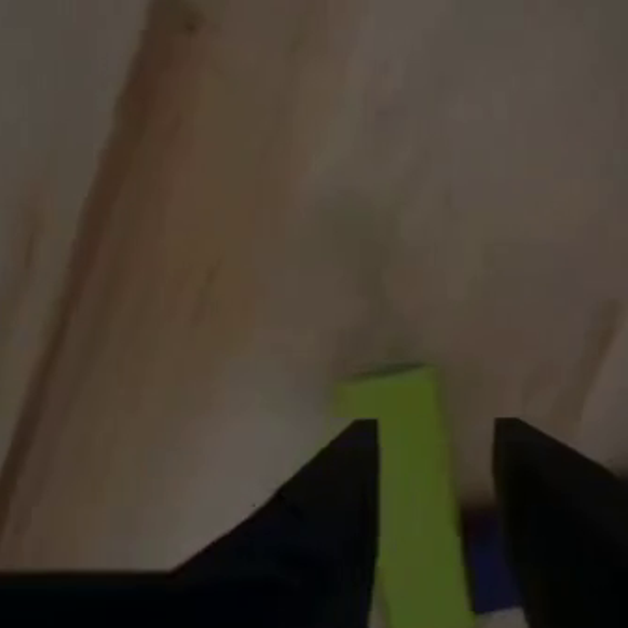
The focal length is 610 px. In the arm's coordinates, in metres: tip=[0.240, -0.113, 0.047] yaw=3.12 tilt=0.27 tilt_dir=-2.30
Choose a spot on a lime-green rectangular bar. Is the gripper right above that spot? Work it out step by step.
Lime-green rectangular bar: at (405, 502)
Spot straight below the gripper: (396, 400)
Offset right in the picture: about 0.003 m
Offset up in the picture: about -0.027 m
Picture right, in the arm's axes = (cos(yaw), sin(yaw)) = (cos(3.12), sin(3.12)) = (-1.000, 0.022)
Picture up, in the arm's axes = (-sin(yaw), cos(yaw)) = (-0.022, -1.000)
Move = offset right * picture right + offset up * picture up = 0.003 * (-1.000, 0.022) + (-0.027) * (-0.022, -1.000) = (-0.002, 0.027) m
Goal = tip + move = (0.240, -0.113) + (-0.002, 0.027) = (0.238, -0.086) m
Distance to move = sqrt((-0.002)^2 + 0.027^2) = 0.027 m
Lined up (within 0.02 m)? 0.027 >= 0.02, so no
